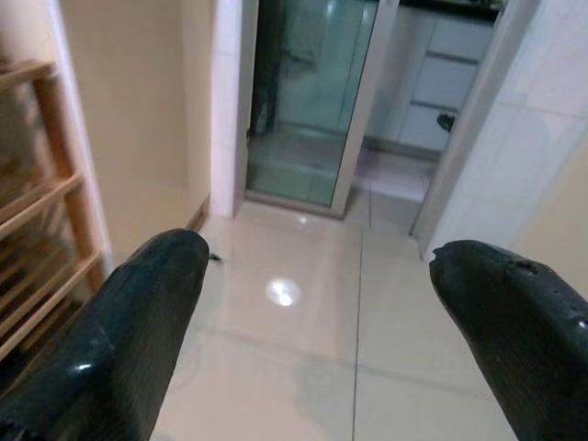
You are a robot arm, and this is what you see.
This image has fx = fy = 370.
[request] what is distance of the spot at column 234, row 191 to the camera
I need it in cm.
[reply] 124.3
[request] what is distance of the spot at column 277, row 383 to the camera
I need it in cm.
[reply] 83.6
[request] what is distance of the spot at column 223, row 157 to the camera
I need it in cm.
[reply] 115.4
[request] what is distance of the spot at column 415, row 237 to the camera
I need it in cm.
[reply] 130.9
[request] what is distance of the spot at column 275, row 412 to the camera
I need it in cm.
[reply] 79.5
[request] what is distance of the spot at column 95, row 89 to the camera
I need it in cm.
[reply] 61.5
